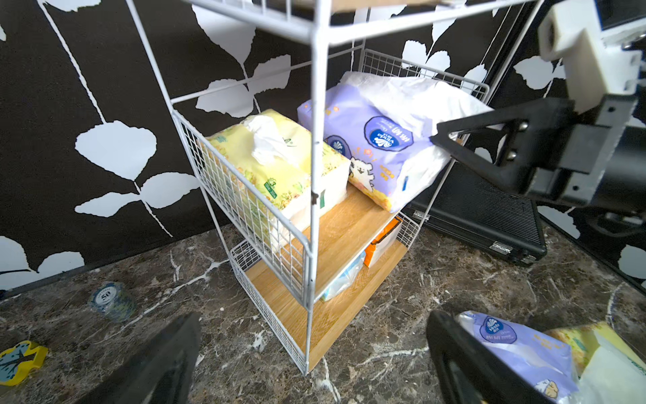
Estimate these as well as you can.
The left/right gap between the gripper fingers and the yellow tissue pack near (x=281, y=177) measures 2.9 cm left.
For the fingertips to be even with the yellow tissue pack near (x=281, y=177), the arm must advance 10.8 cm.
